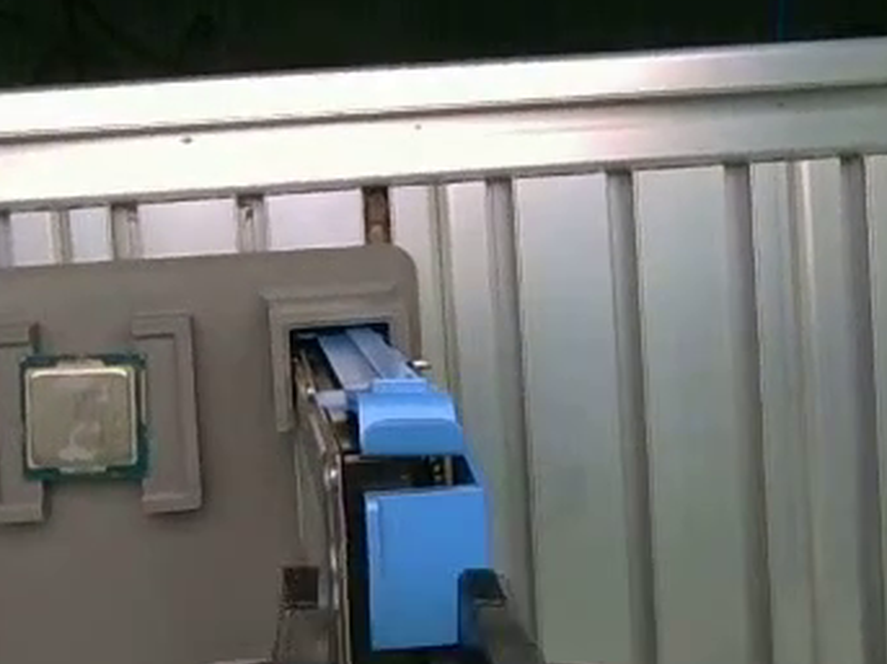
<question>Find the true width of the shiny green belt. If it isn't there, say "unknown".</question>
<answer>unknown</answer>
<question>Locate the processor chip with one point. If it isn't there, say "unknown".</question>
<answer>(84, 419)</answer>
